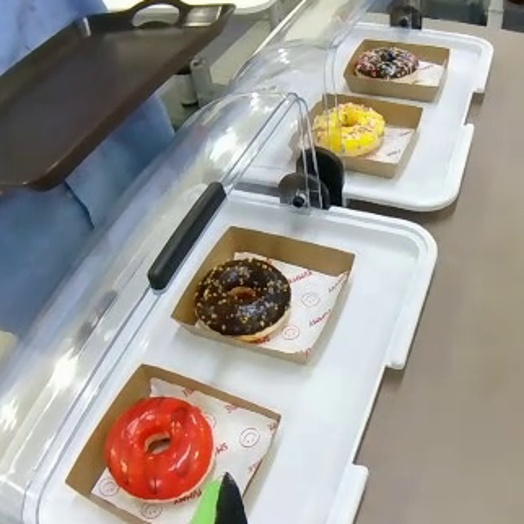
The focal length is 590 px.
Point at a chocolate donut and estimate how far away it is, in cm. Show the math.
Pixel: (244, 295)
Opposite edges: (196, 300), (290, 300)
Apparent size = 290 - 196 = 94 px
Real size ≈ 9.0 cm
Depth = focal length * real size / apparent size = 590 * 9.0 / 94 = 56.5 cm
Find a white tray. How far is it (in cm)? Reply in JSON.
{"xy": [306, 490], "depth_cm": 45.3}
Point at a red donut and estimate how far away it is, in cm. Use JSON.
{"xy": [161, 441], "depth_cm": 45.5}
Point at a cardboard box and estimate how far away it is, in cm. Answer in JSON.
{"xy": [396, 88], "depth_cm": 79.9}
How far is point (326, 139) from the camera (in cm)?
70.4
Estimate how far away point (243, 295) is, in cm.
54.6
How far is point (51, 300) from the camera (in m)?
0.362
